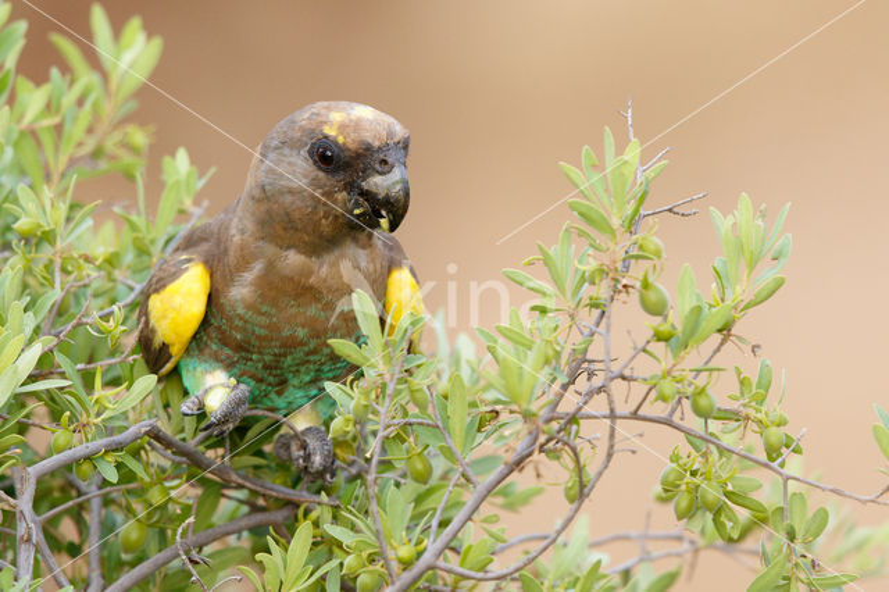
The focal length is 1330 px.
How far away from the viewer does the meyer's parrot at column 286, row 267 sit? Around 315 millimeters
